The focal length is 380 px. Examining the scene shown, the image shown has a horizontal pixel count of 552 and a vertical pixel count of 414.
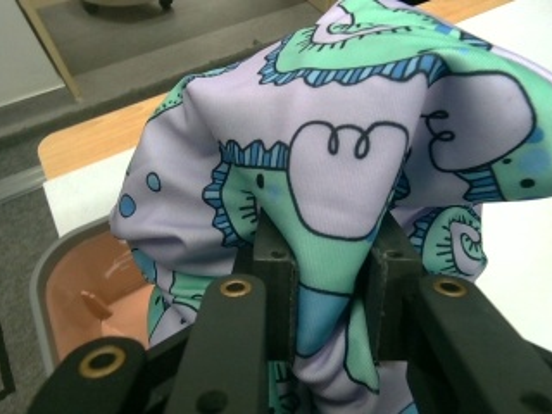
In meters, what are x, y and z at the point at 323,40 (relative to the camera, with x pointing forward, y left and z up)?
(0.088, -0.011, 0.039)

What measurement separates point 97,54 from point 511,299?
1691 mm

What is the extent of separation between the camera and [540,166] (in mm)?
76

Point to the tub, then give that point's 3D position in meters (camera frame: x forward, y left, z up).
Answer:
[75,285], at (0.262, 0.140, -0.055)

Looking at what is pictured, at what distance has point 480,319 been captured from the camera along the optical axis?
0.062m

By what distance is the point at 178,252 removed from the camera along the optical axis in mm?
109

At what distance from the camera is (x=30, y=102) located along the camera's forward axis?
130.1 centimetres

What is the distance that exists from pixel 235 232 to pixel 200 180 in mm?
16

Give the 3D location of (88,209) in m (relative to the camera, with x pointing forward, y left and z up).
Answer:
(0.369, 0.183, -0.002)

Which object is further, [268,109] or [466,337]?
[268,109]

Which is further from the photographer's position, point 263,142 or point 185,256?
point 185,256

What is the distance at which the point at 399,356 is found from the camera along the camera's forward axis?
0.260ft

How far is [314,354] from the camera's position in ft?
0.274

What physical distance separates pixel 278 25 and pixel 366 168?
178.2 cm

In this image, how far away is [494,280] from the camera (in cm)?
32.4

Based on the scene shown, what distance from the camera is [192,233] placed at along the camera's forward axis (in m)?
0.103

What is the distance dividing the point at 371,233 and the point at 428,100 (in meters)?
0.030
